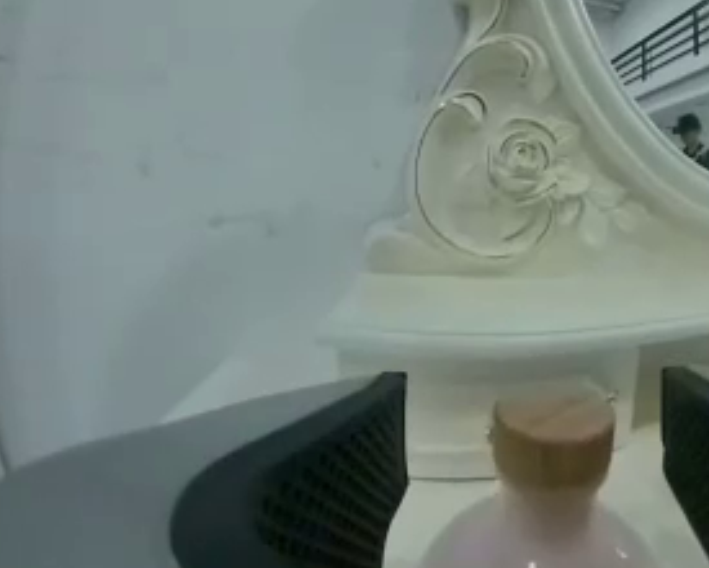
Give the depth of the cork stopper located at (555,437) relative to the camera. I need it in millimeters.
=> 82mm
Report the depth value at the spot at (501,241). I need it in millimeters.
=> 291mm
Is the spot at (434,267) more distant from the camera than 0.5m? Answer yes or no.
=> no
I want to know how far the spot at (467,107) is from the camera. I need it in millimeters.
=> 272mm
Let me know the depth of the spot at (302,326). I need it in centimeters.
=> 37.3cm
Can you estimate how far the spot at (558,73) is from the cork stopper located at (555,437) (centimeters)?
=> 28.8cm
